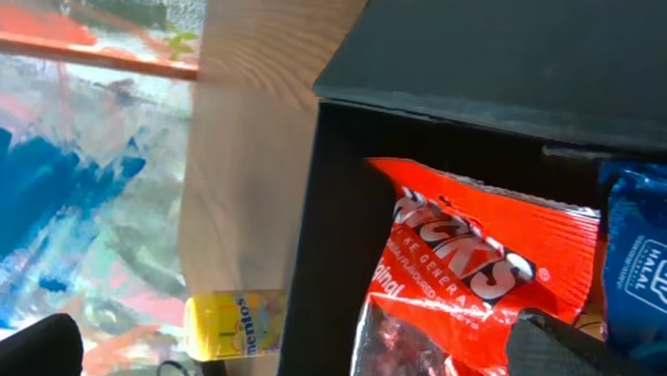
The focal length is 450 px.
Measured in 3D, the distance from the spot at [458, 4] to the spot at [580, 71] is 5.9 cm.
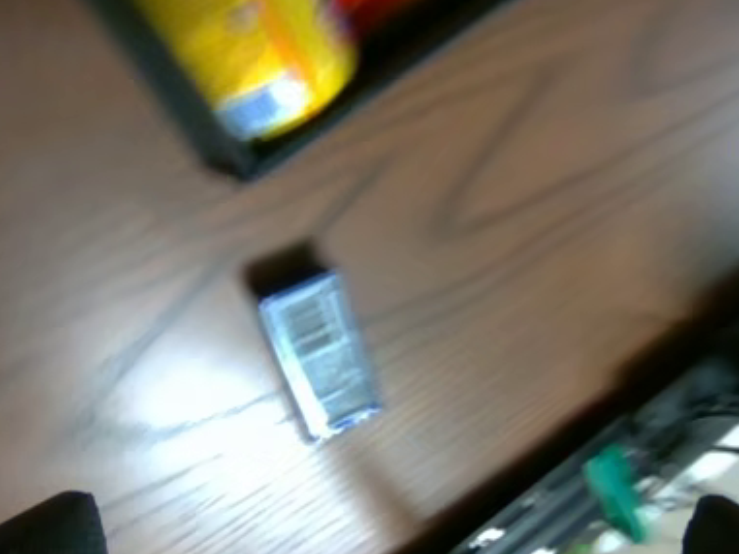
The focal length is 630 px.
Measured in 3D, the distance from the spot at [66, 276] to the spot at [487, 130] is 20.7 cm.
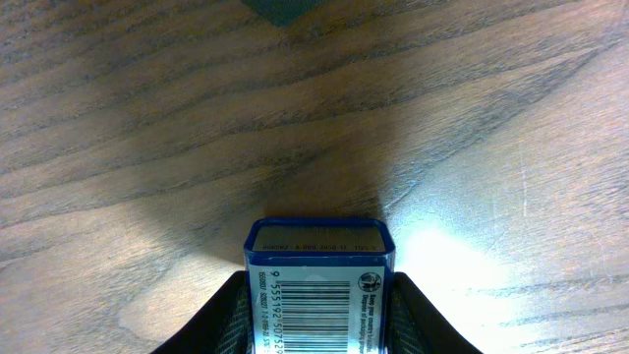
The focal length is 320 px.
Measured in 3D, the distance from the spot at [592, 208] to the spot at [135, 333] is 15.7 cm.
